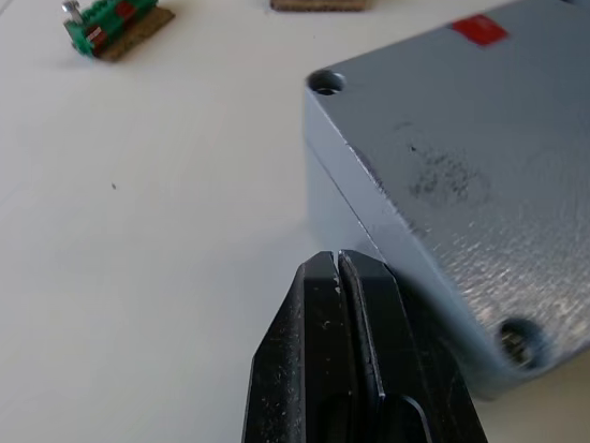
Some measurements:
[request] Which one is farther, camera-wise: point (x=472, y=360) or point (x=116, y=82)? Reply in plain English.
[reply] Of point (x=472, y=360) and point (x=116, y=82), the more remote from the camera is point (x=116, y=82).
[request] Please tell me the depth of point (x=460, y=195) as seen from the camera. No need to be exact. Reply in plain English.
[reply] From where the picture was taken, point (x=460, y=195) is about 8 cm away.
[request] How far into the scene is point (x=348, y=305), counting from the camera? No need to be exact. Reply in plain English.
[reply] In camera coordinates, point (x=348, y=305) has a depth of 8 cm.
